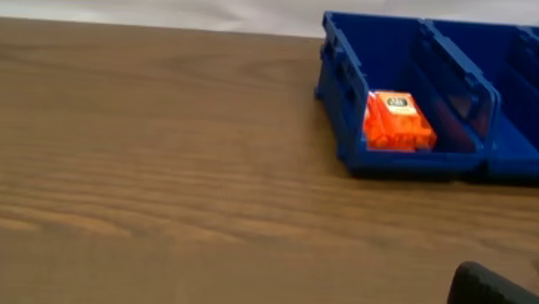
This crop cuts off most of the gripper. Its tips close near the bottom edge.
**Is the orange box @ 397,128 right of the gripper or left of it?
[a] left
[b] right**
b

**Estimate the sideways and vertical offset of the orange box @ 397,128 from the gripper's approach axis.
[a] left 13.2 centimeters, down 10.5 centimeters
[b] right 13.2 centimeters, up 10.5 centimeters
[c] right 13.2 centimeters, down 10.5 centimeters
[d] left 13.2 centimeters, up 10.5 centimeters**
c

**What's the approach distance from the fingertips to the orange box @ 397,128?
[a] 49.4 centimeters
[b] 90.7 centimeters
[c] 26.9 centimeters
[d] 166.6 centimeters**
c

